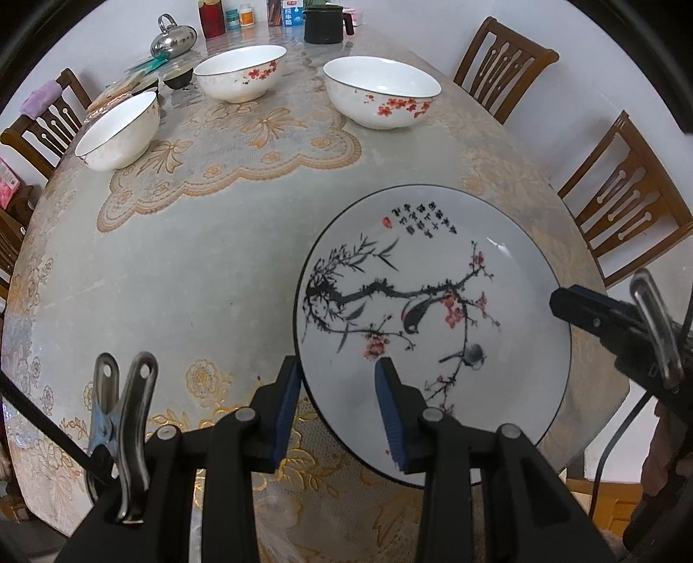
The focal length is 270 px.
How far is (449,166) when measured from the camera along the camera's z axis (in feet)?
0.78

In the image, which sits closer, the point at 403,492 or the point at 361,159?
the point at 403,492

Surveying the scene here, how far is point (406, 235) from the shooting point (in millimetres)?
162

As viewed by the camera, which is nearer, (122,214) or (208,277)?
(208,277)

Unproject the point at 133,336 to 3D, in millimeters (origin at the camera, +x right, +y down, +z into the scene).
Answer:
(-156, 32, 159)

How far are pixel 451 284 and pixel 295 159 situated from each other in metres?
0.18

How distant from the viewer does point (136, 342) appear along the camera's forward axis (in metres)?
0.16

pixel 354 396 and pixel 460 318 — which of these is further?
pixel 460 318

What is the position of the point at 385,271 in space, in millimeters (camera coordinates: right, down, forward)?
(30, -14, 155)

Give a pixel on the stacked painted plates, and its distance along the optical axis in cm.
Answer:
(433, 329), 14.7 cm

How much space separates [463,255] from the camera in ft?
0.54

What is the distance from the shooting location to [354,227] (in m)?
0.15

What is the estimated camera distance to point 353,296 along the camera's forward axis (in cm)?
14.7

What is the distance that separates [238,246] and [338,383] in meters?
0.13

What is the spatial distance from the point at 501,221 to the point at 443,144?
15.5cm

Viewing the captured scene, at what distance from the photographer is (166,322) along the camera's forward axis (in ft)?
0.54

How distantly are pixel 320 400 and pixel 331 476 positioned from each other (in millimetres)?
71

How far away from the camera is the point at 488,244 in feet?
0.53
